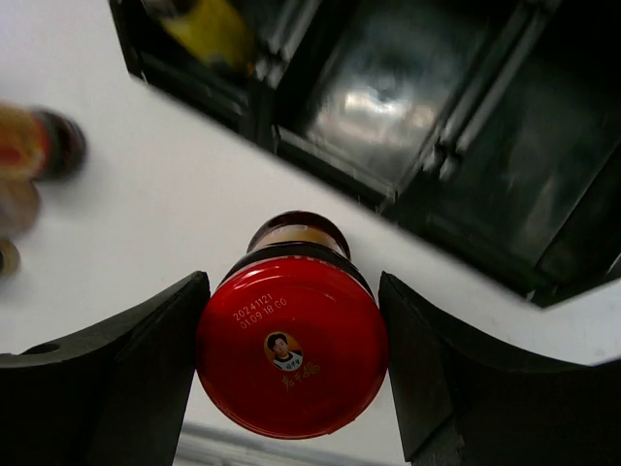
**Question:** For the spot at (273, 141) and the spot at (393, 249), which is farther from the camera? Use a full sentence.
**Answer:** In this photo, of the spot at (273, 141) and the spot at (393, 249), the more distant one is the spot at (393, 249).

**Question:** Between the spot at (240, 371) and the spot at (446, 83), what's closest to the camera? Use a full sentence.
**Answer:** Between the spot at (240, 371) and the spot at (446, 83), the lens is nearest to the spot at (240, 371).

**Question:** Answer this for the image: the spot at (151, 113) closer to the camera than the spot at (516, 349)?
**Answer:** nope

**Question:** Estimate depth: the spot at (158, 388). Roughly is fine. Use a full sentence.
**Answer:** Relative to the camera, the spot at (158, 388) sits at a depth of 9 cm.

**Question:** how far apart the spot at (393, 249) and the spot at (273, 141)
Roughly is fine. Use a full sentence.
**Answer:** The distance of the spot at (393, 249) from the spot at (273, 141) is about 13 cm.

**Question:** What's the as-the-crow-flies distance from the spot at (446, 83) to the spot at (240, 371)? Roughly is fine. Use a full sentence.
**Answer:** The spot at (240, 371) lies at a distance from the spot at (446, 83) of about 27 cm.

